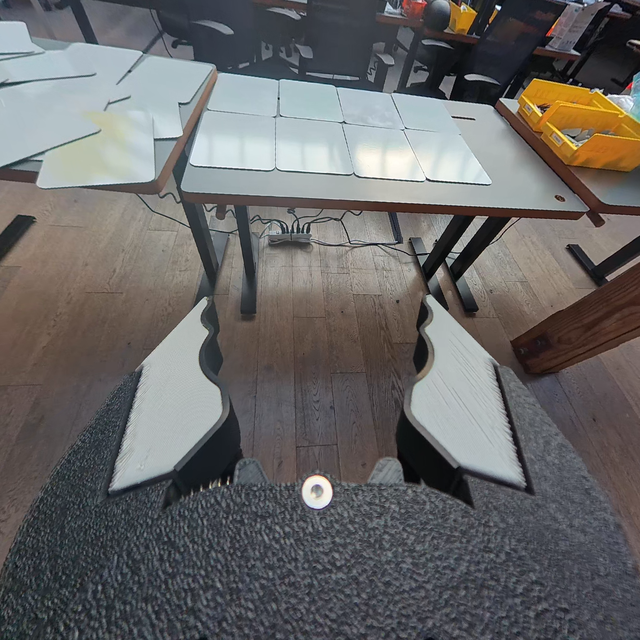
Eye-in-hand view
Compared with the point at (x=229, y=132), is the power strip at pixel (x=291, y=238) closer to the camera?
no

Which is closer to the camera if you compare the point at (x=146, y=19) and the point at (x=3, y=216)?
the point at (x=3, y=216)

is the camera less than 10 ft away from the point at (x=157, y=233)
yes

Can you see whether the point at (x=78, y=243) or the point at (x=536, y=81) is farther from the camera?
the point at (x=78, y=243)

